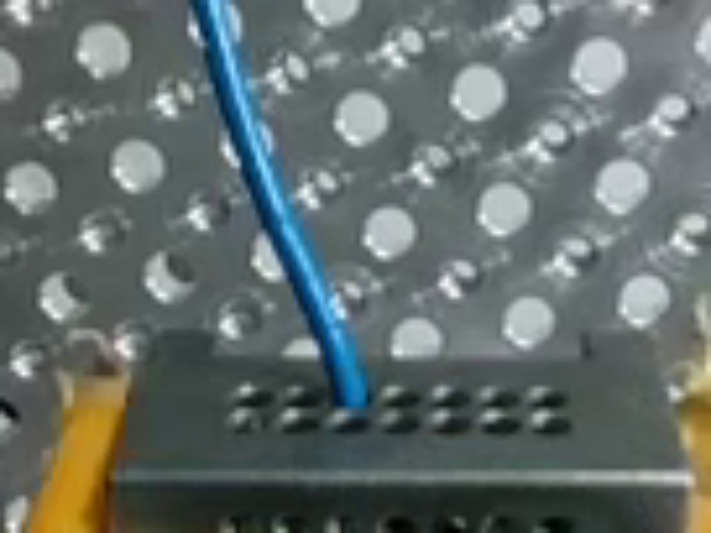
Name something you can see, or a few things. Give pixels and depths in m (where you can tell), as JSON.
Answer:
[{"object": "connector", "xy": [399, 457], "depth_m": 0.119}, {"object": "cable", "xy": [222, 49]}]

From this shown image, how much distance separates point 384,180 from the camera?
0.868 ft

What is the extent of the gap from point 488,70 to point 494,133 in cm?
1.0

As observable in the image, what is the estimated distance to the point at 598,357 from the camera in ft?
0.43

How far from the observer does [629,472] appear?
0.385 feet

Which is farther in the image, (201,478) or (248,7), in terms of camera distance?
(248,7)

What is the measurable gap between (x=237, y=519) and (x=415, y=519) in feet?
0.04

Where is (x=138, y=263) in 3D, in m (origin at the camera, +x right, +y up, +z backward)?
(-0.038, 0.000, -0.276)

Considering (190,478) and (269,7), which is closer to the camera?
(190,478)

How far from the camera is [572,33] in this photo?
0.25 m

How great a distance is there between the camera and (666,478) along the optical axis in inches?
4.60

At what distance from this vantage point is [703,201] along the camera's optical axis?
257 mm

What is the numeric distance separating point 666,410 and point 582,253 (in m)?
0.14

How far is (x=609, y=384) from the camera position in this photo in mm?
128

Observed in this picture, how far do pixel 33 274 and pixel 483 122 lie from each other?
0.278ft

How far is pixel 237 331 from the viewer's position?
0.915 ft

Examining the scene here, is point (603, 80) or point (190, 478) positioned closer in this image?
point (190, 478)

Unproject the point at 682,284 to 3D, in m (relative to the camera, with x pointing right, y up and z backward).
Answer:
(0.055, -0.003, -0.261)
